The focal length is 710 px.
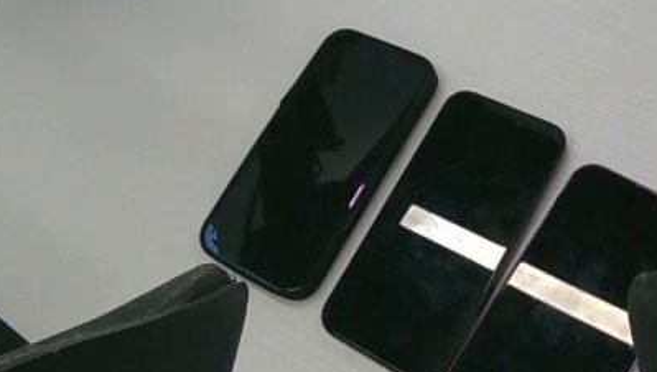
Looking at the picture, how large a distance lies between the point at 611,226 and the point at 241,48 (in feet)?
0.82

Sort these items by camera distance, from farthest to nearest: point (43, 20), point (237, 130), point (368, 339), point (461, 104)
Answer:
point (43, 20) > point (237, 130) > point (461, 104) > point (368, 339)

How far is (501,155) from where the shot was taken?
35.7cm

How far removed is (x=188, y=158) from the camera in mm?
434

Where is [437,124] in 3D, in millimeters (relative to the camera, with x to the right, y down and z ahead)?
(59, -33, 377)

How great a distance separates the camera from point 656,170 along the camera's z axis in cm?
33.2

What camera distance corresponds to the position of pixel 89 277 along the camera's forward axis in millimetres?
427

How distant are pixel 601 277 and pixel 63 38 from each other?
38.5 cm

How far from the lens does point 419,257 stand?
0.35m

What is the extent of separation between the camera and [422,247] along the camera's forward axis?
35.4 centimetres

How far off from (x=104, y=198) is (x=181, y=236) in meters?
0.06

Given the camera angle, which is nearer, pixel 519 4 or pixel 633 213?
pixel 633 213

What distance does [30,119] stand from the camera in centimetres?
49.1

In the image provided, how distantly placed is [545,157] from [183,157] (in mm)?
212

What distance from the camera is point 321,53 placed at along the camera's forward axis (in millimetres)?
418

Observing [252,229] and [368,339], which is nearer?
[368,339]

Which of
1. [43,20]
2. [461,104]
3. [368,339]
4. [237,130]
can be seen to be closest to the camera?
[368,339]

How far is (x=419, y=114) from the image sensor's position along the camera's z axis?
38.6 cm

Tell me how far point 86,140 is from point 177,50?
0.08 metres

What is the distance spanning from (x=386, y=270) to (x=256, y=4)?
0.669ft

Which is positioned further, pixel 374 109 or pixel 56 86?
pixel 56 86

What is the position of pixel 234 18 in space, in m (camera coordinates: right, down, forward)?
(-0.057, -0.105, 0.465)

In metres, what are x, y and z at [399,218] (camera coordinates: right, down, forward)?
(0.037, 0.017, 0.364)
